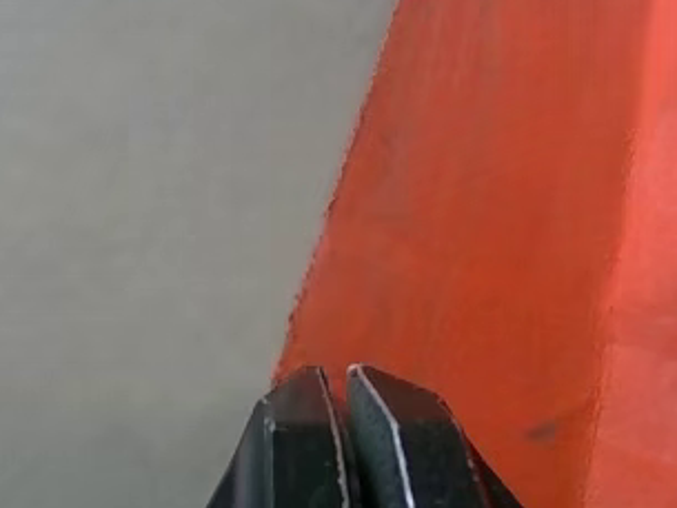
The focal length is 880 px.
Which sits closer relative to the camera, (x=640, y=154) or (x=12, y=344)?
(x=12, y=344)

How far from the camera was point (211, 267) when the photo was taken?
0.116 meters

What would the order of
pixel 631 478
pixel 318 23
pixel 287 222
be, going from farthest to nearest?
pixel 318 23 > pixel 287 222 > pixel 631 478

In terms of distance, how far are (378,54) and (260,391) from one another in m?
0.062

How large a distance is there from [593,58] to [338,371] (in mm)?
68

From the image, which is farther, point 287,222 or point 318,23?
point 318,23

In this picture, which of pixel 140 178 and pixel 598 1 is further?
pixel 598 1

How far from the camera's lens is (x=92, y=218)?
0.119 m

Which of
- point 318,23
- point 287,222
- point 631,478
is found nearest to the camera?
point 631,478

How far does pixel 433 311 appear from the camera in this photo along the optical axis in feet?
0.371

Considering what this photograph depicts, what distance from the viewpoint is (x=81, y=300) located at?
112 millimetres

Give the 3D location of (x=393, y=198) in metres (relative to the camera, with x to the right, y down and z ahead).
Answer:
(0.008, -0.008, 0.125)

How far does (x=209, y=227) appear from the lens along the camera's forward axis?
119mm

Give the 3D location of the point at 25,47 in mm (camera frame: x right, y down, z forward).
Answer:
(-49, -32, 136)

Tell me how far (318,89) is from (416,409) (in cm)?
7.0

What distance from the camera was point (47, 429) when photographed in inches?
3.97

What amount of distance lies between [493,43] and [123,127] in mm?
59

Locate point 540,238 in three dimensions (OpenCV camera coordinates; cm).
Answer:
(2.7, -0.2, 12.1)

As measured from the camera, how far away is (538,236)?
121 mm

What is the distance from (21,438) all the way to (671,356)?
7.8cm

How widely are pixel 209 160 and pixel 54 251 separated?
26 millimetres

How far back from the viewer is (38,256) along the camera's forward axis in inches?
4.53

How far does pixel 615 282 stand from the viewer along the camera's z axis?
4.57 inches
